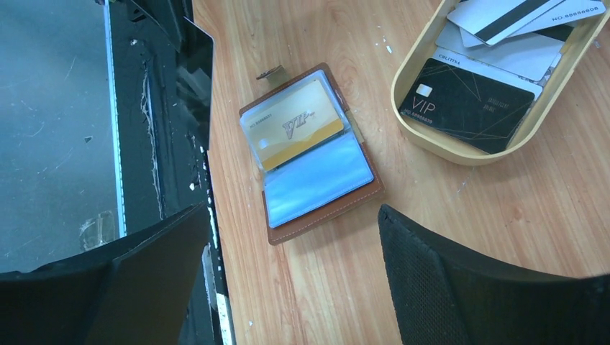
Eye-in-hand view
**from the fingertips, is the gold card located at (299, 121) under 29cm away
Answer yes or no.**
yes

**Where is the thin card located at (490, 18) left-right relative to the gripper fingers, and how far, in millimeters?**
right by 153mm

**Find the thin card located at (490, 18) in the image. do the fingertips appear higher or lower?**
lower

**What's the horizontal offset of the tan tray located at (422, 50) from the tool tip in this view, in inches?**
right by 4.1in

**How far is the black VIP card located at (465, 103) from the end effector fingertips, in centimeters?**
18.3cm

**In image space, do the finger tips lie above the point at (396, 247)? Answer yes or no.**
yes

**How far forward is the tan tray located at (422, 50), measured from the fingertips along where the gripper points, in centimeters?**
15.7cm

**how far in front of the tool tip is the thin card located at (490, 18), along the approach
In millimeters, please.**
166mm

